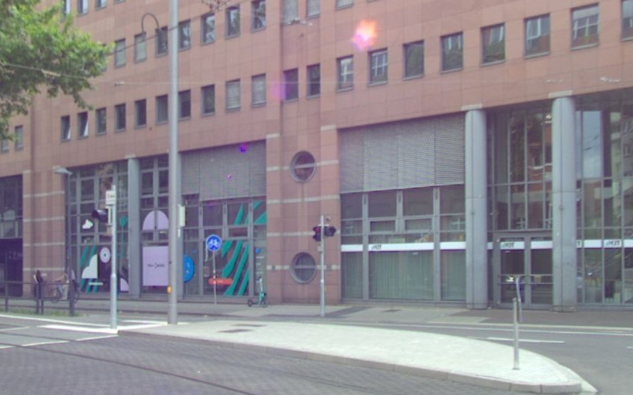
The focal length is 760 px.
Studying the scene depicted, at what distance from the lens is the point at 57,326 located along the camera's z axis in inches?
745

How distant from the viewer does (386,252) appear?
2979 cm

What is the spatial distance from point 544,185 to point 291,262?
1006 centimetres

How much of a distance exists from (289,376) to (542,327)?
38.2 ft

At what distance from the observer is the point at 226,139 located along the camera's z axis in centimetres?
3315

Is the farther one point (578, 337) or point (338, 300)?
point (338, 300)

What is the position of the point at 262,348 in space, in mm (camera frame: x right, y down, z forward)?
(-968, 2638, 13535)

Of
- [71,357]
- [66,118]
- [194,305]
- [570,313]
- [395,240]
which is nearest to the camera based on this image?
[71,357]

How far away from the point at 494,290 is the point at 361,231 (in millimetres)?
5295

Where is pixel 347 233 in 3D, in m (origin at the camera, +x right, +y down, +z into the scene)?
(1.13, 1.38, 30.25)

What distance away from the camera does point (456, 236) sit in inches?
1122

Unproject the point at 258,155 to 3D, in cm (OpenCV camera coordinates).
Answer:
(-252, -175, 3261)

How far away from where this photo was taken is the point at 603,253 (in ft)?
88.4

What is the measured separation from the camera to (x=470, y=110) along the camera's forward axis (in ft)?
91.5

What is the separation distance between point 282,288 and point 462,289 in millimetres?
7213

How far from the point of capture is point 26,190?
40199 mm

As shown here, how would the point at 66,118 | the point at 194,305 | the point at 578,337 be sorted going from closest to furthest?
the point at 578,337 → the point at 194,305 → the point at 66,118

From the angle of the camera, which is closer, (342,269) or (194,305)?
(342,269)

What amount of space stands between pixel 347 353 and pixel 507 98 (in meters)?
17.2

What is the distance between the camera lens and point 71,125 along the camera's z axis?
38.6m

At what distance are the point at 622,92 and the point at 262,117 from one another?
12997 millimetres

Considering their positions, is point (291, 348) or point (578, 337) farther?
point (578, 337)

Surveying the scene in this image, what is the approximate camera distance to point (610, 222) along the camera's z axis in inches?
1062
